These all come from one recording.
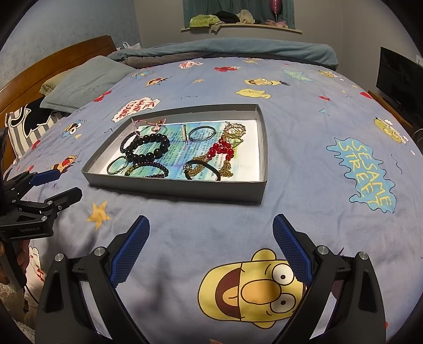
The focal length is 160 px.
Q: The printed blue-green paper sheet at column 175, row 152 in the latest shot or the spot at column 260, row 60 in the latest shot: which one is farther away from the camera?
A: spot at column 260, row 60 in the latest shot
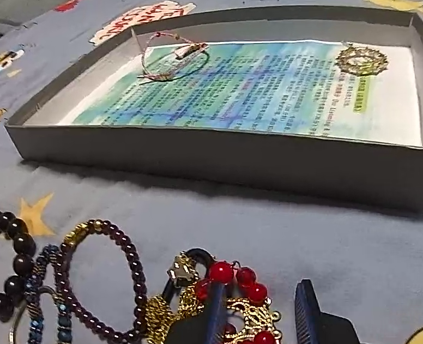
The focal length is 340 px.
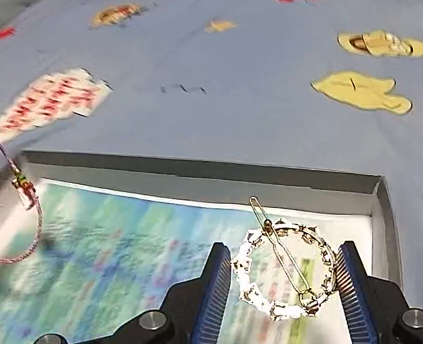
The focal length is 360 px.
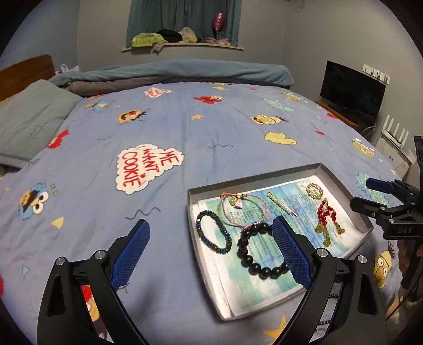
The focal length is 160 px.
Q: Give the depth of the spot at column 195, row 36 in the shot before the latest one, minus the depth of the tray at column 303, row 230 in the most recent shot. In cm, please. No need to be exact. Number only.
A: 26
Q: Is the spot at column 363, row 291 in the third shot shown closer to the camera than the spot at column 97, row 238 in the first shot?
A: Yes.
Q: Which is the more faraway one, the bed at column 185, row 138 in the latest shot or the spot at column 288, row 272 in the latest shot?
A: bed at column 185, row 138 in the latest shot
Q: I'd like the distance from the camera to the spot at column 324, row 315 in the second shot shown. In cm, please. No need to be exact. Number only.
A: 9
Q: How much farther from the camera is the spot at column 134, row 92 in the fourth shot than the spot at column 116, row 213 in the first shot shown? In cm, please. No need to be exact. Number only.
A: 53
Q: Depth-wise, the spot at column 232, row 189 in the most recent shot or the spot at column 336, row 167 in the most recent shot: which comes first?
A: spot at column 232, row 189 in the most recent shot
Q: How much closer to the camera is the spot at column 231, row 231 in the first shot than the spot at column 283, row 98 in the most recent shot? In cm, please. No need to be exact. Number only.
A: 64
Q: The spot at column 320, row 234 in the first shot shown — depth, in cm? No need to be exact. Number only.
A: 13
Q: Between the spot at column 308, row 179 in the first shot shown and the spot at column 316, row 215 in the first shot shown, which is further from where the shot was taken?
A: spot at column 308, row 179 in the first shot shown
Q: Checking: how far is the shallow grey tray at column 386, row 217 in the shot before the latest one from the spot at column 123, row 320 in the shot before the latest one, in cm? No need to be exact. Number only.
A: 16
